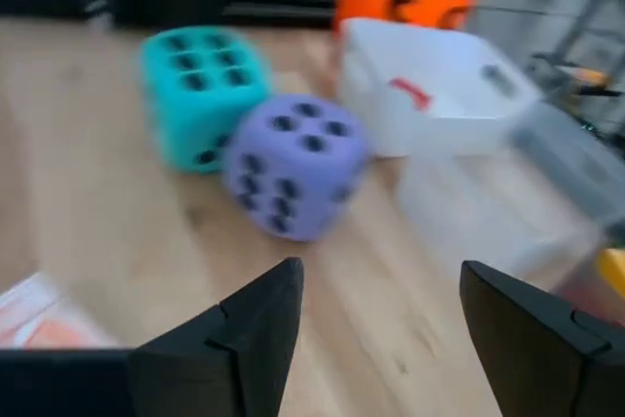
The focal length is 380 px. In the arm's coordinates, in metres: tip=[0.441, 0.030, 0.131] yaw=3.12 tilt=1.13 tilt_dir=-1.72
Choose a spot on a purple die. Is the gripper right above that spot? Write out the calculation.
Purple die: at (296, 154)
Where the gripper would land: (300, 414)
Offset right in the image ≈ -0.027 m
Offset up in the image ≈ 0.118 m
Image right, in the arm's axes = (cos(yaw), sin(yaw)) = (cos(3.12), sin(3.12)) = (-1.000, 0.022)
Image up, in the arm's axes = (-sin(yaw), cos(yaw)) = (-0.022, -1.000)
Move = offset right × image right + offset up × image up = -0.027 × (-1.000, 0.022) + 0.118 × (-0.022, -1.000) = (0.024, -0.119) m
Target = tip + move = (0.441, 0.030) + (0.024, -0.119) = (0.465, -0.089) m
Length of the move = √(0.024² + (-0.119)²) = 0.121 m
Lined up (within 0.02 m)? 0.121 ≥ 0.02, so no
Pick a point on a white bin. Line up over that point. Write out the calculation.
White bin: at (443, 63)
Where the gripper would land: (300, 414)
Offset right in the image ≈ 0.139 m
Offset up in the image ≈ 0.399 m
Image right, in the arm's axes = (cos(yaw), sin(yaw)) = (cos(3.12), sin(3.12)) = (-1.000, 0.022)
Image up, in the arm's axes = (-sin(yaw), cos(yaw)) = (-0.022, -1.000)
Move = offset right × image right + offset up × image up = 0.139 × (-1.000, 0.022) + 0.399 × (-0.022, -1.000) = (-0.148, -0.396) m
Target = tip + move = (0.441, 0.030) + (-0.148, -0.396) = (0.293, -0.366) m
Length of the move = √((-0.148)² + (-0.396)²) = 0.423 m
Lined up before moving (within 0.02 m)? 0.423 ≥ 0.02, so no
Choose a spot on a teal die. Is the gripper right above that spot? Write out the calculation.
Teal die: at (204, 68)
Where the gripper would land: (300, 414)
Offset right in the image ≈ -0.099 m
Offset up in the image ≈ 0.192 m
Image right, in the arm's axes = (cos(yaw), sin(yaw)) = (cos(3.12), sin(3.12)) = (-1.000, 0.022)
Image up, in the arm's axes = (-sin(yaw), cos(yaw)) = (-0.022, -1.000)
Move = offset right × image right + offset up × image up = -0.099 × (-1.000, 0.022) + 0.192 × (-0.022, -1.000) = (0.095, -0.194) m
Target = tip + move = (0.441, 0.030) + (0.095, -0.194) = (0.536, -0.164) m
Length of the move = √(0.095² + (-0.194)²) = 0.216 m
Lined up (within 0.02 m)? 0.216 ≥ 0.02, so no
